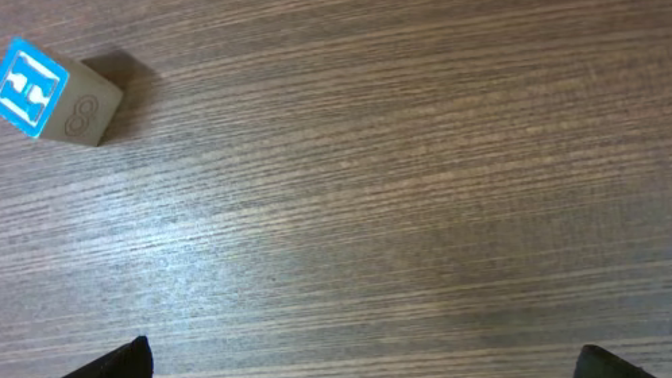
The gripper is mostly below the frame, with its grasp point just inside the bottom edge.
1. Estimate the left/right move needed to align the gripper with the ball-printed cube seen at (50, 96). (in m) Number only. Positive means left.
+0.125
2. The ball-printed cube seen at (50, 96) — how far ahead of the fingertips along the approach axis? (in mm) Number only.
102
